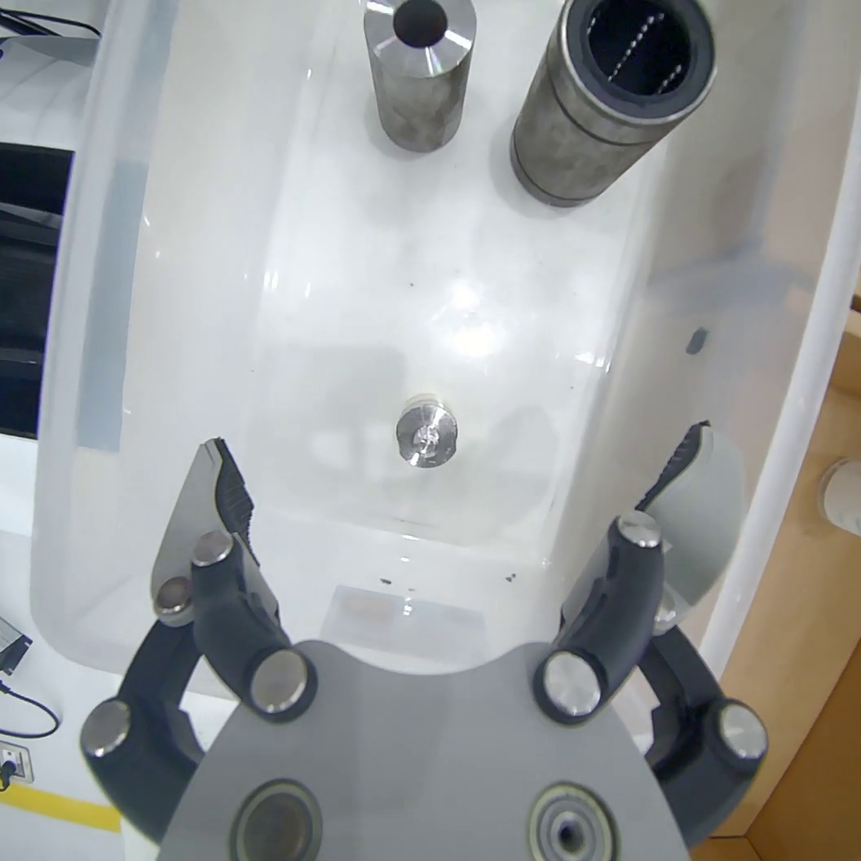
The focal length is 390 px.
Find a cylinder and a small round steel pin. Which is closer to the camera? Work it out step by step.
Cylinder: at (421, 68), depth ≈ 12.5 cm
Small round steel pin: at (425, 438), depth ≈ 14.7 cm
Compare the depths: 12.5 < 14.7
Answer: cylinder
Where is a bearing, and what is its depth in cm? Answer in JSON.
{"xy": [610, 98], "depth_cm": 10.9}
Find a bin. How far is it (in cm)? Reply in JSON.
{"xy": [66, 327], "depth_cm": 8.7}
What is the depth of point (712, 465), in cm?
8.6
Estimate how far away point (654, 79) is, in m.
0.126
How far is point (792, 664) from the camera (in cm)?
22.4
